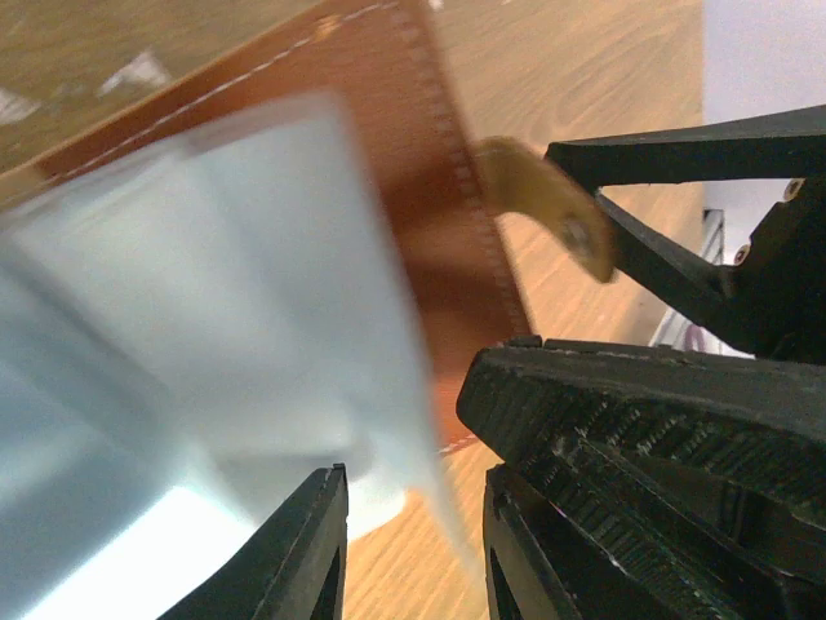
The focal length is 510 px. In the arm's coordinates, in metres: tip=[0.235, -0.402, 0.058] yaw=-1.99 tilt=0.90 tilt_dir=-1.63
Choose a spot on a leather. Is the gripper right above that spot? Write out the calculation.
Leather: pixel (365, 51)
Spot straight below the gripper: (307, 451)
Offset right in the picture ≈ -0.011 m, ignoring height (the point only appears right of the landing spot because of the viewpoint)
Offset up in the picture ≈ 0.075 m
Picture right, in the arm's axes = (cos(yaw), sin(yaw)) = (cos(-1.99), sin(-1.99)) = (-0.407, -0.913)
Picture up, in the arm's axes = (-sin(yaw), cos(yaw)) = (0.913, -0.407)
Move = offset right · picture right + offset up · picture up = -0.011 · (-0.407, -0.913) + 0.075 · (0.913, -0.407) = (0.073, -0.020) m
New position = tip + move = (0.235, -0.402) + (0.073, -0.020) = (0.308, -0.422) m
Length of the move = √(0.073² + (-0.020)²) = 0.076 m
Lined up (within 0.02 m)? 0.076 ≥ 0.02, so no
